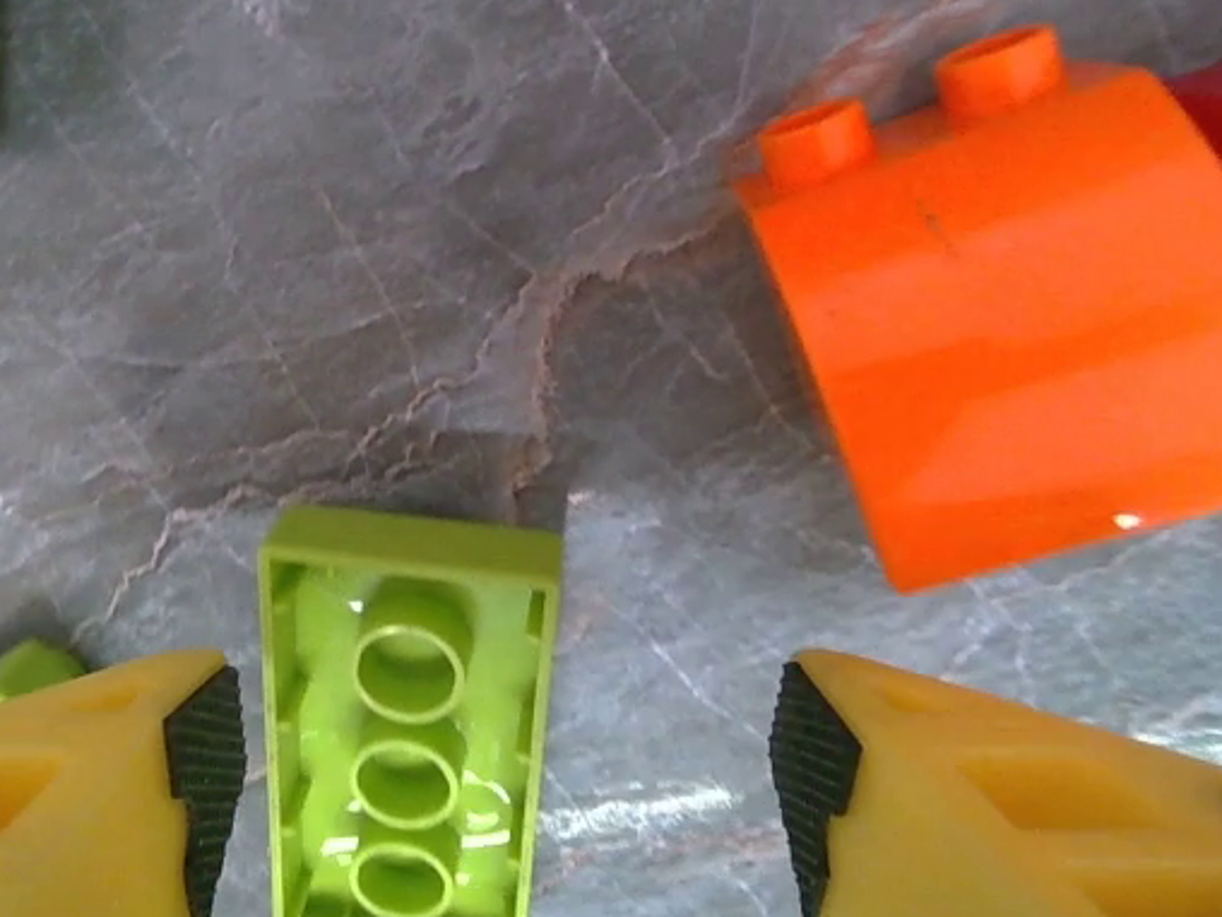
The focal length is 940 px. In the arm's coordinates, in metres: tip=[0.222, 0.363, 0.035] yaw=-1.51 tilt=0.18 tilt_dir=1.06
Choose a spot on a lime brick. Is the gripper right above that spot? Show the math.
Lime brick: pixel (410, 720)
Going straight down, the gripper lands at: (522, 618)
Error right in the picture ≈ -0.012 m
Error up in the picture ≈ -0.011 m
Picture right, in the arm's axes = (cos(yaw), sin(yaw)) = (cos(-1.51), sin(-1.51)) = (0.061, -0.998)
Picture up, in the arm's axes = (-sin(yaw), cos(yaw)) = (0.998, 0.061)
Move = error right * picture right + error up * picture up = -0.012 * (0.061, -0.998) + (-0.011) * (0.998, 0.061) = (-0.012, 0.011) m
Target = tip + move = (0.222, 0.363) + (-0.012, 0.011) = (0.210, 0.374) m
Distance to move = sqrt((-0.012)^2 + 0.011^2) = 0.016 m
Lined up (within 0.02 m)? 0.016 < 0.02, so yes
